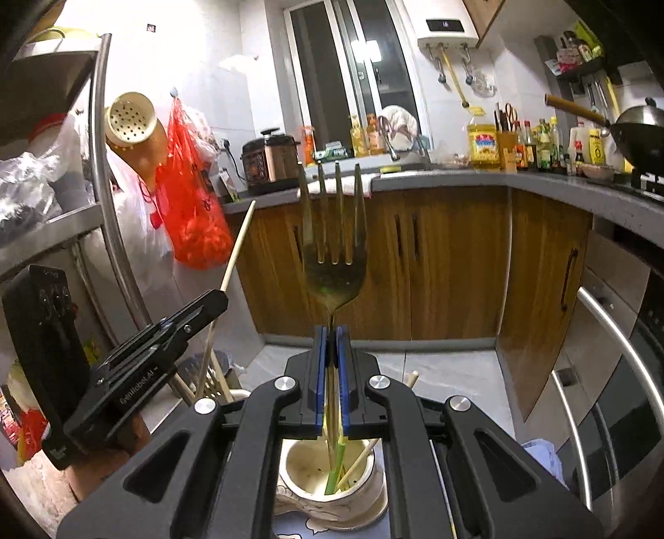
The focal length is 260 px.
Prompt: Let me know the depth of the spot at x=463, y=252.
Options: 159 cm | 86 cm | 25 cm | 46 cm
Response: 86 cm

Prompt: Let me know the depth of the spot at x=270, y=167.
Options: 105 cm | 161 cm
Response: 105 cm

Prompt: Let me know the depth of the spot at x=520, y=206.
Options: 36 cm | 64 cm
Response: 64 cm

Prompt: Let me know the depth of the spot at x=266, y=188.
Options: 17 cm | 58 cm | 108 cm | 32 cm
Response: 108 cm

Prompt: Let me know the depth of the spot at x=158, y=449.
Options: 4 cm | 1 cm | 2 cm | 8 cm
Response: 4 cm

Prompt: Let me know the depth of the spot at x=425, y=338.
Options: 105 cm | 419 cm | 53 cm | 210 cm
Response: 105 cm

